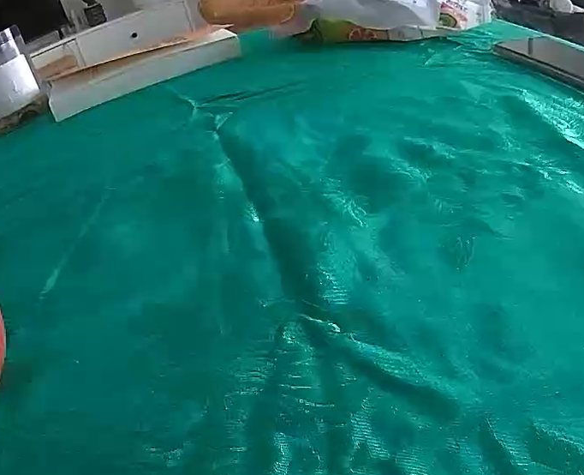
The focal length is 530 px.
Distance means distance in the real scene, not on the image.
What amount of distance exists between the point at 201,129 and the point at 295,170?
115 millimetres

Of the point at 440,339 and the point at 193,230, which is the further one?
the point at 193,230

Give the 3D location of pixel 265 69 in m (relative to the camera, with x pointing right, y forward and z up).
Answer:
(-0.021, 0.471, 0.156)

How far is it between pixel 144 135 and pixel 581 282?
312 millimetres

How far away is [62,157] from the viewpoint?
1.294ft

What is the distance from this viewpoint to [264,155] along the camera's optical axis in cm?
30.3

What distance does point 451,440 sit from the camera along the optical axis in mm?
130

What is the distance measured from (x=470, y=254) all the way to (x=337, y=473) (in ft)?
0.346

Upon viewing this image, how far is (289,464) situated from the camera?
13.2 centimetres

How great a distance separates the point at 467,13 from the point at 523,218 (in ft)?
1.170

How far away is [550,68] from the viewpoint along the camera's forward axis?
14.51 inches

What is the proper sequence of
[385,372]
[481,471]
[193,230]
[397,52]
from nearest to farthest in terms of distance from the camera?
[481,471] < [385,372] < [193,230] < [397,52]

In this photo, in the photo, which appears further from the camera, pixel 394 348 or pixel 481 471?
pixel 394 348

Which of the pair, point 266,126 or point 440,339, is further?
point 266,126

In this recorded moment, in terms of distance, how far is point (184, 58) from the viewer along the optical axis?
1.722 ft

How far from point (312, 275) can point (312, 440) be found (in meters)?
0.074

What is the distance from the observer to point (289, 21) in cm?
51.0

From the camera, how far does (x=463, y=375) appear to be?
0.148m

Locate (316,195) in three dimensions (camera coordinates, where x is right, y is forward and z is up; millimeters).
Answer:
(12, 251, 20)

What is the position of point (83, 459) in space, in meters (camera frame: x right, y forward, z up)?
(-0.065, 0.144, -0.067)

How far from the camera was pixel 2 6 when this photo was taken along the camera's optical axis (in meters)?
2.396

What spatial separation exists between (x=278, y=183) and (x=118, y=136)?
187mm

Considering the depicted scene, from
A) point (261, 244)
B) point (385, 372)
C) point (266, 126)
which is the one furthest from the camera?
point (266, 126)
